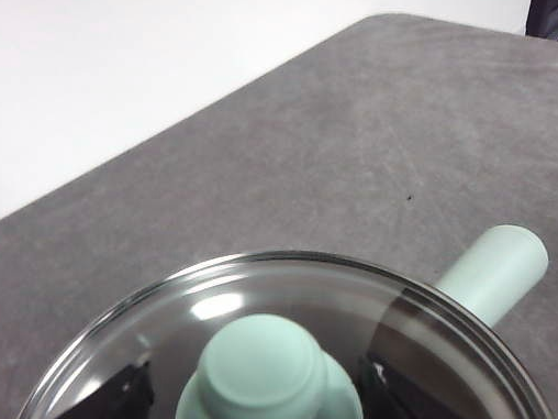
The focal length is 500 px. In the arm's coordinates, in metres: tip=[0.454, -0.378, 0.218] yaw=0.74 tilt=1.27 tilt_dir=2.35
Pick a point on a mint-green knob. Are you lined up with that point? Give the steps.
Mint-green knob: pixel (266, 411)
Spot straight below the gripper: (260, 372)
Gap right in the picture ≈ 0.001 m
Gap up in the picture ≈ -0.015 m
Picture right, in the arm's axes = (cos(yaw), sin(yaw)) = (cos(0.74), sin(0.74)) = (0.738, 0.674)
Picture up, in the arm's axes = (-sin(yaw), cos(yaw)) = (-0.674, 0.738)
Move = gap right × picture right + gap up × picture up = 0.001 × (0.738, 0.674) + (-0.015) × (-0.674, 0.738) = (0.011, -0.010) m
Goal = tip + move = (0.454, -0.378) + (0.011, -0.010) = (0.465, -0.388) m
Length of the move = √(0.011² + (-0.010)²) = 0.015 m
Lined up (within 0.02 m)? 0.015 < 0.02, so yes
